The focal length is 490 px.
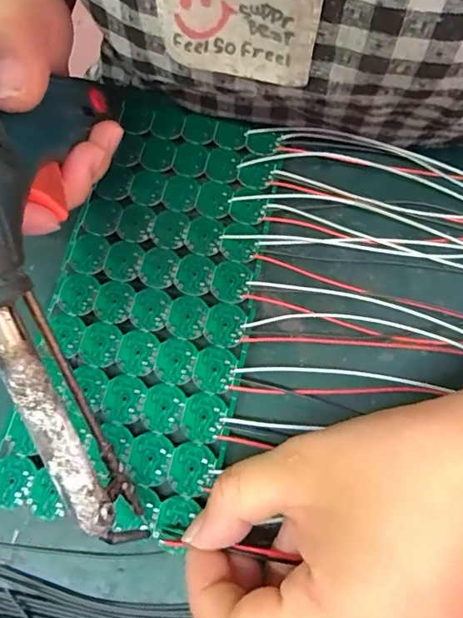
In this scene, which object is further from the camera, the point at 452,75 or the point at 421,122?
the point at 421,122

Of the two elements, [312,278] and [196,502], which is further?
[312,278]

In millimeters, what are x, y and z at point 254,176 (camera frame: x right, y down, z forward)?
(12, -70, 258)

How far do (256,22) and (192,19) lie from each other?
0.076 feet

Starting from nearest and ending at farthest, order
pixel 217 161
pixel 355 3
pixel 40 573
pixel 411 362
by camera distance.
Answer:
pixel 355 3
pixel 40 573
pixel 411 362
pixel 217 161

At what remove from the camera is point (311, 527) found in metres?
0.15

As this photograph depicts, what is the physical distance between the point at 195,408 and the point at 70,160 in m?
0.12

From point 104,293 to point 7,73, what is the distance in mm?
110

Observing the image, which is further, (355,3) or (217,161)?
(217,161)

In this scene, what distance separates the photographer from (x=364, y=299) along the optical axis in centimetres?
24.3

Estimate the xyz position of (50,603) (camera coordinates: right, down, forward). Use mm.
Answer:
(-72, 117, 196)

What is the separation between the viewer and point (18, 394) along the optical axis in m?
0.15

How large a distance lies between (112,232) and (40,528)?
0.14 m

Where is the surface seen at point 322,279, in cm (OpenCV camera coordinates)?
(4.5, -1.5, 24.5)

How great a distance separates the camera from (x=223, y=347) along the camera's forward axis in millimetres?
225

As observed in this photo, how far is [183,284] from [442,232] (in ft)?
0.45

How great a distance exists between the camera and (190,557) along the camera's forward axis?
18.1 cm

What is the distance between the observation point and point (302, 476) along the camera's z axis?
16.3 centimetres

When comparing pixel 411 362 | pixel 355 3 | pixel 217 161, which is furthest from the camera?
pixel 217 161

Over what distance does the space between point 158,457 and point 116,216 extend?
4.79 inches

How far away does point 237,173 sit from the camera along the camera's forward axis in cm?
25.9

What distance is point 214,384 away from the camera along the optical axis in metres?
0.22

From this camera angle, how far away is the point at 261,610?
0.475 feet
